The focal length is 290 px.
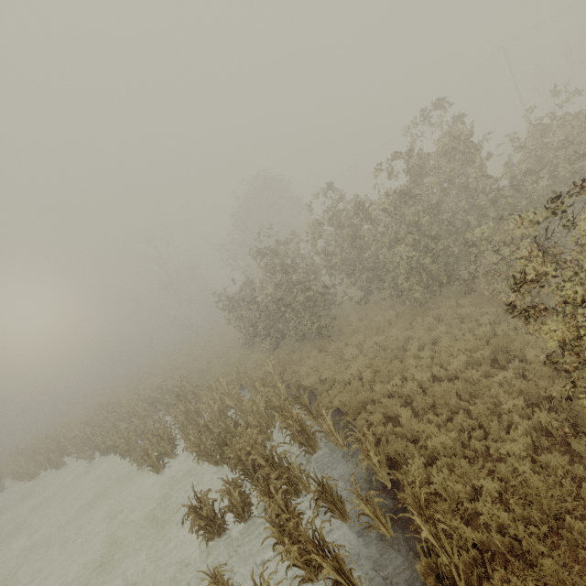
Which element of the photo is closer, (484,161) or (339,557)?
(339,557)

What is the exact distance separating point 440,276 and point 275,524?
981 centimetres

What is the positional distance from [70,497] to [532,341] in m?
22.8

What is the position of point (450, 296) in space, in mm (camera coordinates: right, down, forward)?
(7054, 143, 13086)

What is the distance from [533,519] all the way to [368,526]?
3.16m

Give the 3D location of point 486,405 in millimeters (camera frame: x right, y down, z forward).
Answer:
(4720, 2734, 7141)

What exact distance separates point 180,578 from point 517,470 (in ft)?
29.1

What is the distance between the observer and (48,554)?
1234 centimetres

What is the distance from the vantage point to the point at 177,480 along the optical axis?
12.2 metres

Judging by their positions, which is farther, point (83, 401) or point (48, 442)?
point (83, 401)

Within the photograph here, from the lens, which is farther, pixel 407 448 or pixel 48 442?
pixel 48 442

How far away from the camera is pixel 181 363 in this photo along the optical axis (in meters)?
28.9

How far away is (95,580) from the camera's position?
31.6 feet

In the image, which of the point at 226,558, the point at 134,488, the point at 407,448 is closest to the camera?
the point at 407,448

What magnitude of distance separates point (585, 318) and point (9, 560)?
22.9 meters

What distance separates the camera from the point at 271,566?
22.2 feet

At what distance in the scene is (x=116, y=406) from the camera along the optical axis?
71.0ft

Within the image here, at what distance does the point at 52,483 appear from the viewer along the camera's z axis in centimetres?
1927

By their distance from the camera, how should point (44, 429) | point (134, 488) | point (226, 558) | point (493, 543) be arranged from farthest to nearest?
point (44, 429) → point (134, 488) → point (226, 558) → point (493, 543)

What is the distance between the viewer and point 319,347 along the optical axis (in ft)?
50.9

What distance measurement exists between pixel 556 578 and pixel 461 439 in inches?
113

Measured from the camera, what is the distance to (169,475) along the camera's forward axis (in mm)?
12828
